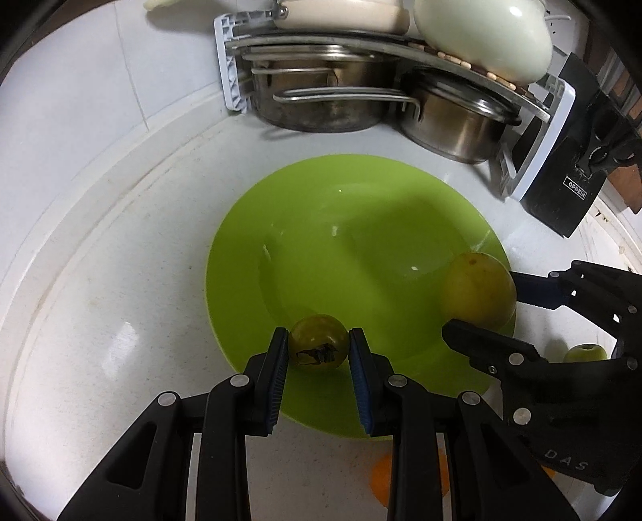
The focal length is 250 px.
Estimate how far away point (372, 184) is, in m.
0.202
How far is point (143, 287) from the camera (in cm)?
15.8
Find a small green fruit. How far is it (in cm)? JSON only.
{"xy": [319, 341], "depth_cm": 10.5}
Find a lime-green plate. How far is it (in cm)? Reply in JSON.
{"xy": [341, 225], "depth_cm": 18.5}
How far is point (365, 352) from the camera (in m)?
0.095
